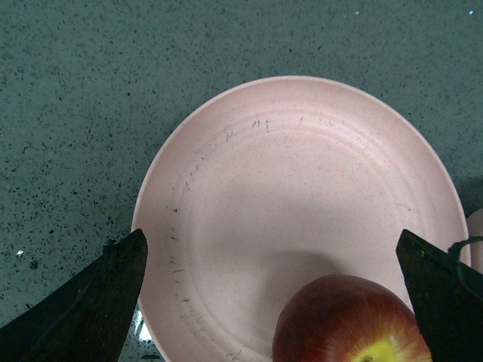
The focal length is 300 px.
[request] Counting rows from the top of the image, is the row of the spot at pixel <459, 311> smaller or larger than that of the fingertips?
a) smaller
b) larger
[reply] b)
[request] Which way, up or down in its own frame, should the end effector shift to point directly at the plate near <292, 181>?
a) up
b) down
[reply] b)
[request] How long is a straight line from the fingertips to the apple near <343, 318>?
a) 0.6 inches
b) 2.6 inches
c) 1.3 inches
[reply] b)
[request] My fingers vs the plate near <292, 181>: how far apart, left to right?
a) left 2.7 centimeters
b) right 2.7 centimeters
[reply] b)
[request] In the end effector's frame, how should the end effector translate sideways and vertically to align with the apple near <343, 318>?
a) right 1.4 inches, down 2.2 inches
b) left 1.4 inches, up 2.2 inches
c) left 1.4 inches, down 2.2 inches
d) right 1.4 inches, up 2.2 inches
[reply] a)
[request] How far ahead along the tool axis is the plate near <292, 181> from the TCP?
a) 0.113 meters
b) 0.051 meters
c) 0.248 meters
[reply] a)
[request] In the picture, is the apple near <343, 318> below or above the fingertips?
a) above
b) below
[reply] b)
